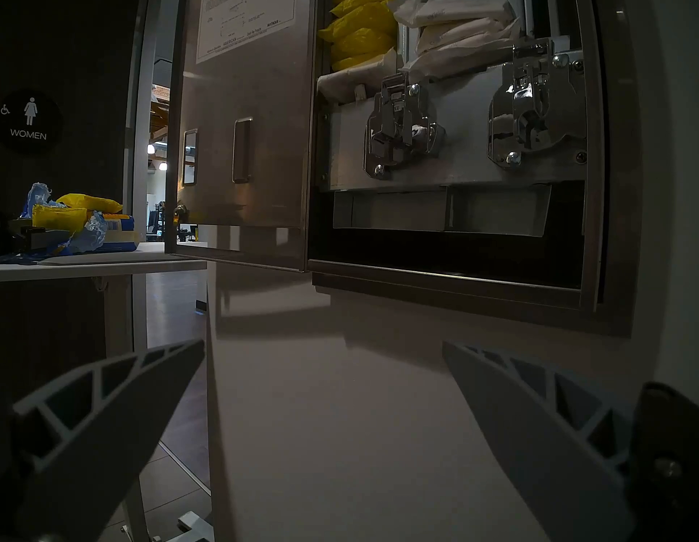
Tell me if pixel column 367, row 398 is beyond 62 cm from the camera. Write 1 for yes and 0 for no.

0

Guess how far pixel column 327, row 343 is from the lens. Use a full sentence.

Looking through the camera, pixel column 327, row 343 is about 46.3 cm away.

Is pixel column 75, row 187 more distant from the camera than 90 cm? Write 1 for yes and 0 for no.

1

